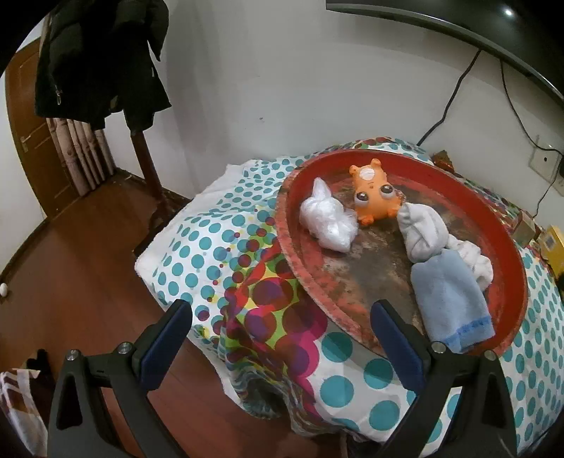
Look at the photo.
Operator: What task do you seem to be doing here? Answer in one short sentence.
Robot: I seem to be picking up or sorting small soft items in a round tray on a table.
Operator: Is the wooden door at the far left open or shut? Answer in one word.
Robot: Shut
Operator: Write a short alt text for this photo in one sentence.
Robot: A robot gripper faces a table with a colourful dotted cloth and a round red tray holding an orange toy and some bundled fabric items.
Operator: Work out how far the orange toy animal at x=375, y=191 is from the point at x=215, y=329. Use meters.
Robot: 0.292
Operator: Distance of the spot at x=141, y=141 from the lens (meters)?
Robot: 0.672
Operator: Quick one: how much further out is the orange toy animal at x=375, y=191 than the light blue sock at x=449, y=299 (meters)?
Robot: 0.086
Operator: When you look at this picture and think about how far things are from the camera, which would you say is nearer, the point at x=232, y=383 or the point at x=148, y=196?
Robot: point at x=232, y=383
